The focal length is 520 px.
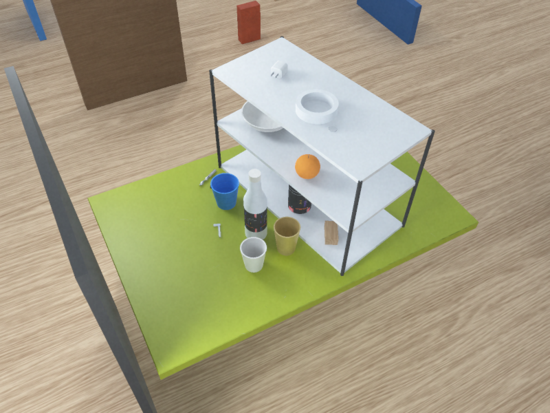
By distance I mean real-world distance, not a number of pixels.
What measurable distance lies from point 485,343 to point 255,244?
1.043 m

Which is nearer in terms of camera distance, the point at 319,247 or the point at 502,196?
the point at 319,247

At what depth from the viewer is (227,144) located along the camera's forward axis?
253.9 centimetres

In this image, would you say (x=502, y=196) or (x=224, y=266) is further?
(x=502, y=196)

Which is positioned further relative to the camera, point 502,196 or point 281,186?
point 502,196

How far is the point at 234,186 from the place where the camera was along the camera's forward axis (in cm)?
146.9

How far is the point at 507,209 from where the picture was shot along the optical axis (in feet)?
7.495

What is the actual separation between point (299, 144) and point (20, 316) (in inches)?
49.81

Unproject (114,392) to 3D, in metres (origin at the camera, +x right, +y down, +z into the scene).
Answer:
(-0.535, 0.620, 1.736)

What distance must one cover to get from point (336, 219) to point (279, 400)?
2.622 feet

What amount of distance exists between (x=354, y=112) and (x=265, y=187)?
402 millimetres

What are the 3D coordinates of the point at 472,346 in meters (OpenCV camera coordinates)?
(0.705, 0.499, 1.860)

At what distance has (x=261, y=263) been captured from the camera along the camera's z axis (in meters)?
1.318

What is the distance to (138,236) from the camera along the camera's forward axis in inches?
55.50

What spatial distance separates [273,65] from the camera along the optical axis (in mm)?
1295

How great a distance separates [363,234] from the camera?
141.2 cm

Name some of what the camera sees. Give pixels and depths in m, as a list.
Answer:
- bottle (255, 207): 1.298 m
- plug (279, 69): 1.286 m
- cup (287, 230): 1.373 m
- block (331, 233): 1.379 m

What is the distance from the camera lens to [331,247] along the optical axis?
54.39 inches
